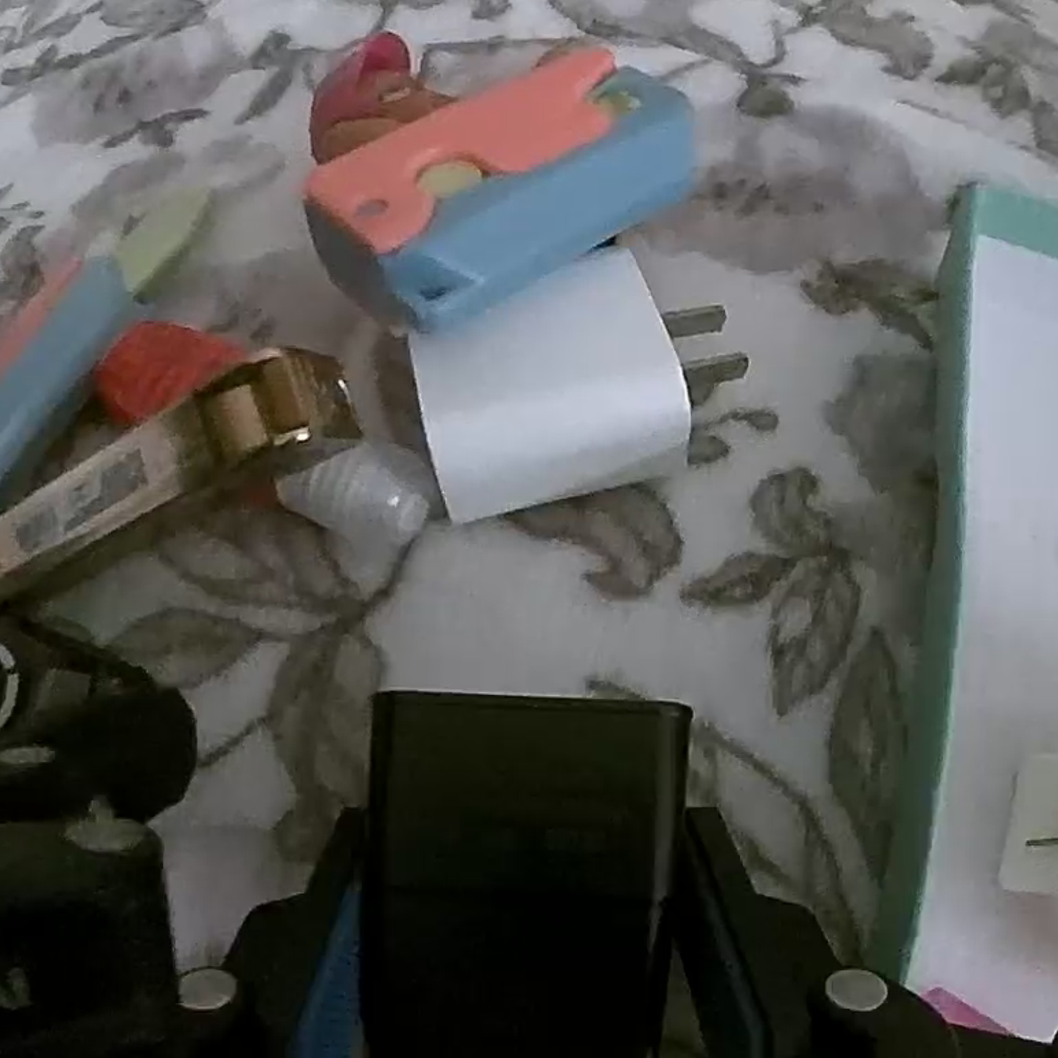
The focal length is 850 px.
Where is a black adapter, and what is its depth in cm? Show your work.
Pixel: (522, 821)
Endpoints: (364, 881), (667, 900)
Size in pixels = √((667 − 364)² + (900 − 881)²) = 304 px
Physical size ≈ 3.8 cm
Distance from the camera = focal length × physical size / size in pixels = 850 × 3.8 / 304 = 10.6 cm
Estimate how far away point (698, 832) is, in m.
0.11
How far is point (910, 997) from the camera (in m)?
0.07
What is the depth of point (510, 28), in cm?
20.7
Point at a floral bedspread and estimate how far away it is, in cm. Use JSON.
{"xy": [873, 48], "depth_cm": 19.6}
